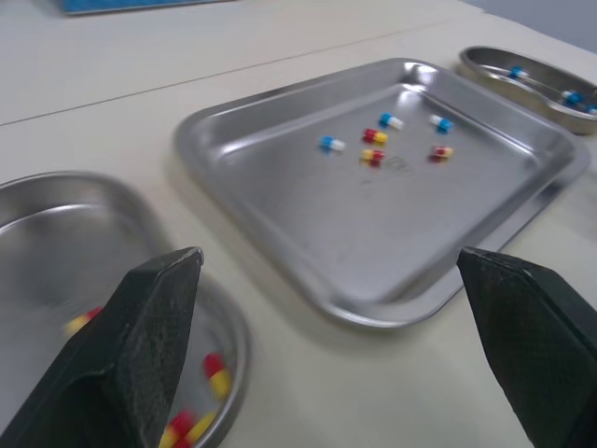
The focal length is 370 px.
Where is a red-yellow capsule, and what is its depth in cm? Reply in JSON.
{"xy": [215, 368], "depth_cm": 15.2}
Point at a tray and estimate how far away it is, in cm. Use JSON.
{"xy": [367, 238], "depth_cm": 23.8}
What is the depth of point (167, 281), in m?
0.076
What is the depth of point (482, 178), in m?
0.301
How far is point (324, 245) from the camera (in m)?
0.230
